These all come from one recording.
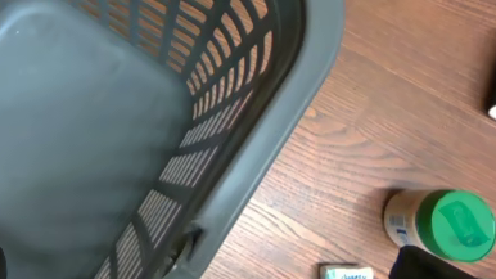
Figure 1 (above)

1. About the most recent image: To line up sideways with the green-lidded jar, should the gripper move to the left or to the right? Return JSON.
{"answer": "right"}
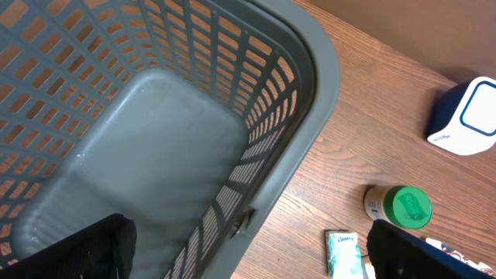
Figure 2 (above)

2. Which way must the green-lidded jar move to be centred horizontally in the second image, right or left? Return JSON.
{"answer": "left"}
